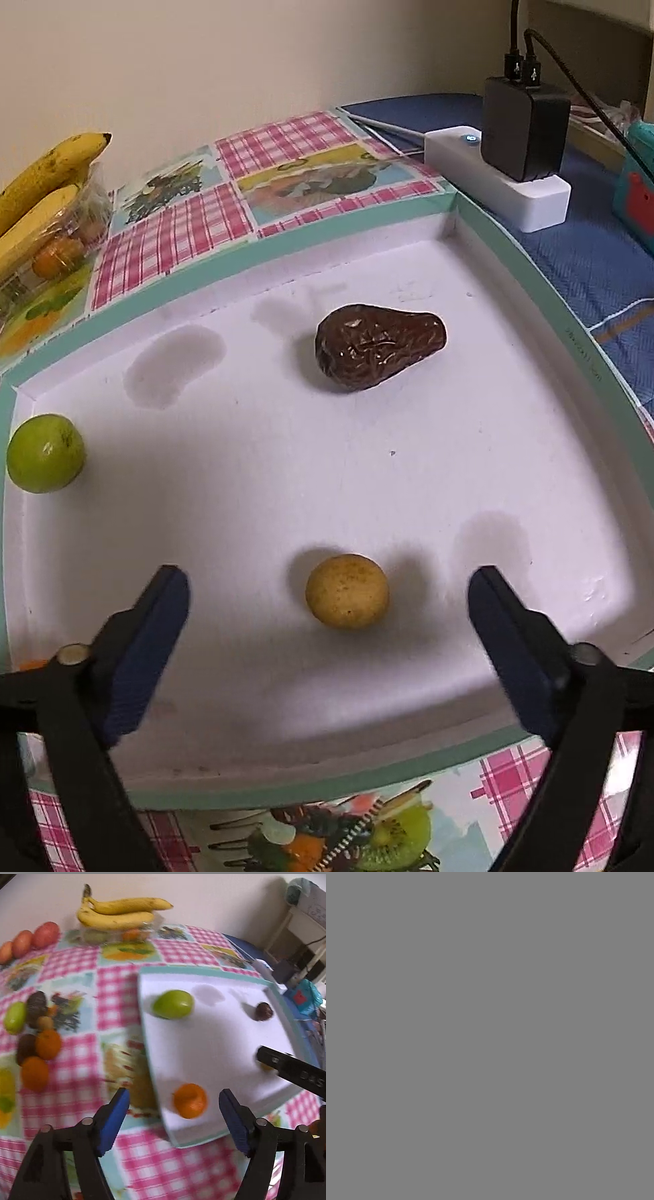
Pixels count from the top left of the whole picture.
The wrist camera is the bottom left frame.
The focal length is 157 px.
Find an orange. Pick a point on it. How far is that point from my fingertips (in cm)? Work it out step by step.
Where the fingertips would meet: pixel (172, 1088), depth ≈ 13.1 cm
Orange: pixel (190, 1103), depth ≈ 13.9 cm
Ahead = object depth − fingertip depth = 13.9 − 13.1 = 0.8 cm
Right of the fingertips ≈ 1.6 cm
Down from the fingertips ≈ 1.7 cm
Total distance = √(ahead² + right² + down²) = √(0.8² + 1.6² + 1.7²) = 2.5 cm
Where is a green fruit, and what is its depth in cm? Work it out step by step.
Pixel: (173, 1004)
Opposite edges: (152, 1004), (194, 1004)
Size in pixels = 194 − 152 = 42 px
Real size ≈ 5.2 cm
Depth = focal length × real size / size in pixels = 157 × 5.2 / 42 = 19.4 cm
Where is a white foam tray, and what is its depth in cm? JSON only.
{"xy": [221, 1032], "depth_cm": 21.6}
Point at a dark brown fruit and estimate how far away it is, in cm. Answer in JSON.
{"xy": [263, 1011], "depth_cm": 22.3}
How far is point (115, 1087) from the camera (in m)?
0.16
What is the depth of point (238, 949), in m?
0.39
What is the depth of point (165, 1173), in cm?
12.7
